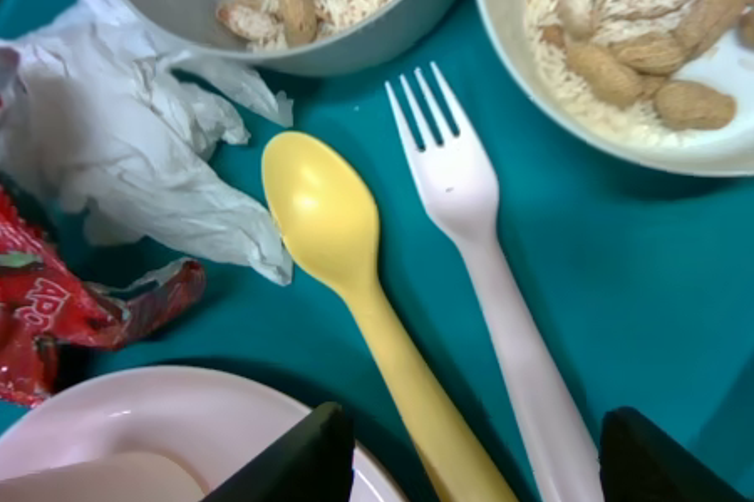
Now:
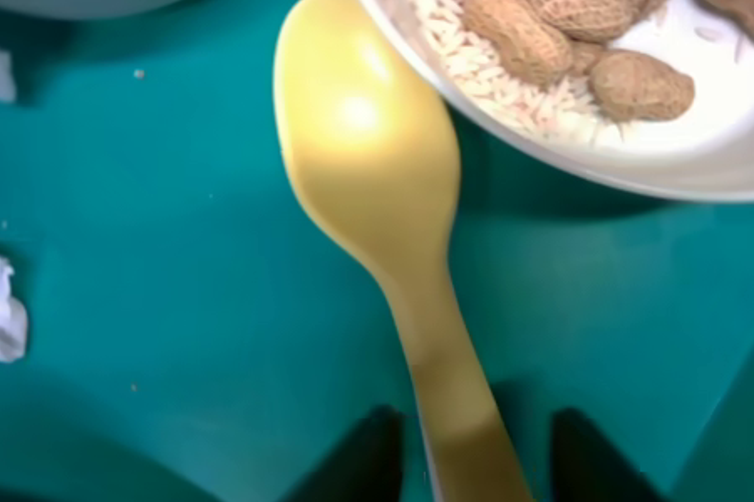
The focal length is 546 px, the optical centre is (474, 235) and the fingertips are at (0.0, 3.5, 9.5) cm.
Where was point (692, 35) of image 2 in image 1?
[737, 67]
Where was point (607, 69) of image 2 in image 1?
[665, 94]
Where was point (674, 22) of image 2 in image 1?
[722, 58]
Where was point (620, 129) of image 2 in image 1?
[678, 135]
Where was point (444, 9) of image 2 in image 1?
[553, 56]
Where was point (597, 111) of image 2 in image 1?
[660, 123]
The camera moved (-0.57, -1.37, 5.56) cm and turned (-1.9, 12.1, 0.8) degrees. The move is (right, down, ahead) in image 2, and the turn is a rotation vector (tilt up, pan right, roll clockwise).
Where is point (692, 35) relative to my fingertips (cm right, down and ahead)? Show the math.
In image 1: (737, 67)
Lens distortion: small
Without the rotation = (737, 67) rotated by (1.9, -12.1, -0.8) degrees = (606, 57)
Disparity in x = 606 - 692 = -86 px
Pixels from centre = 606 - 474 = 132 px
Depth = (focal length * move right - pixels from centre * move ahead) / disparity = (546 * (-0.57) - 132 * 5.56) / (-86) = (-311.22 - 733.92) / (-86) = -1045.14 / (-86) = 12.2 cm
Right of the camera = (x - centre x) * depth / focal length = (692 - 474) * 12.2 / 546 = 4.9 cm
Down from the camera = (y - centre y) * depth / focal length = (35 - 235) * 12.2 / 546 = -4.5 cm
Offset = (right, down, depth) - fingertips = (4.9, -4.5, 12.2) - (0.0, 3.5, 9.5) = (4.9, -8.0, 2.7) cm
Would the fingertips close on that exact spot? no
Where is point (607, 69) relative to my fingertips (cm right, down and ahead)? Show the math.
In image 1: (665, 94)
Lens distortion: small
Without the rotation = (665, 94) rotated by (1.9, -12.1, -0.8) degrees = (542, 80)
Disparity in x = 542 - 607 = -65 px
Pixels from centre = 542 - 474 = 68 px
Depth = (focal length * move right - pixels from centre * move ahead) / disparity = (546 * (-0.57) - 68 * 5.56) / (-65) = (-311.22 - 378.08) / (-65) = -689.3 / (-65) = 10.6 cm
Right of the camera = (x - centre x) * depth / focal length = (607 - 474) * 10.6 / 546 = 2.6 cm
Down from the camera = (y - centre y) * depth / focal length = (69 - 235) * 10.6 / 546 = -3.2 cm
Offset = (right, down, depth) - fingertips = (2.6, -3.2, 10.6) - (0.0, 3.5, 9.5) = (2.6, -6.7, 1.1) cm
Would the fingertips close on that exact spot? no
